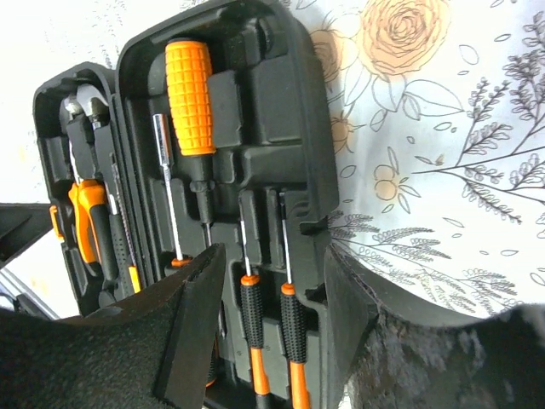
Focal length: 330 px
hey which is further back, the spot at pixel <134, 175> or the spot at pixel <317, 384> -> spot at pixel <134, 175>
Give me the depth of the spot at pixel <143, 265>. I need it in centimeters. Number only. -> 26.0
Can you tell how far the spot at pixel <257, 295> is from the camera? I need it in centimeters. Number only. -> 19.5
How far is the spot at pixel <80, 135> from where the picture was taken? I need it in centimeters. Number only. -> 27.6
